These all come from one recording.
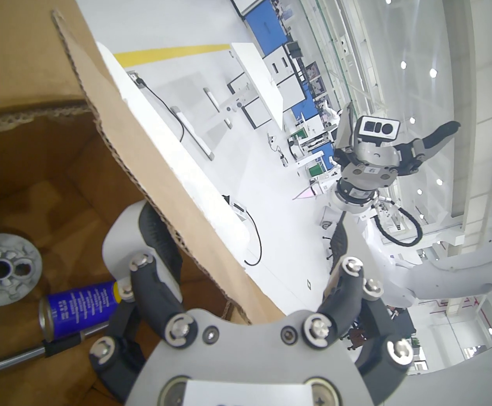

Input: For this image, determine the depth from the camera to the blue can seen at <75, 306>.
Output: 17.3 cm.
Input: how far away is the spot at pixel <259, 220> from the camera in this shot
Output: 202.1 cm.
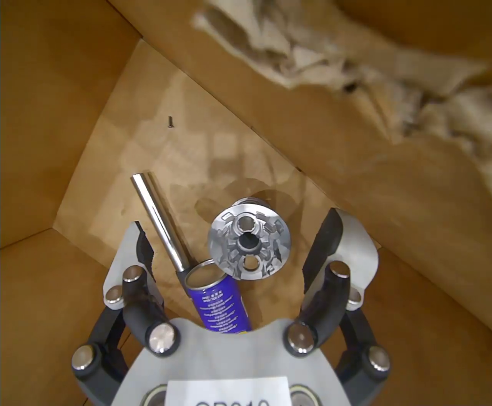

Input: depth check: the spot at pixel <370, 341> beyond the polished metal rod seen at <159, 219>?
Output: No.
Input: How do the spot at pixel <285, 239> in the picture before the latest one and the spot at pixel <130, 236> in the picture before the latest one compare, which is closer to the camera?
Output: The spot at pixel <130, 236> in the picture before the latest one.
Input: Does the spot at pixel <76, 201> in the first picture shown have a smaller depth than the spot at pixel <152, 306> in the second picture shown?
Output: No.
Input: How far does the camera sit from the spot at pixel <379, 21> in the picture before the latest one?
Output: 482.5 cm.
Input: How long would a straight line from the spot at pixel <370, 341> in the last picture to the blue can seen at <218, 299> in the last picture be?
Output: 11.9 cm.
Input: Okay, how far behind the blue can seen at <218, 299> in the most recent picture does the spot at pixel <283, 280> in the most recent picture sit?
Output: 4.1 cm.
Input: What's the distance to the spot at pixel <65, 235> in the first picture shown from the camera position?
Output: 22.1 cm.
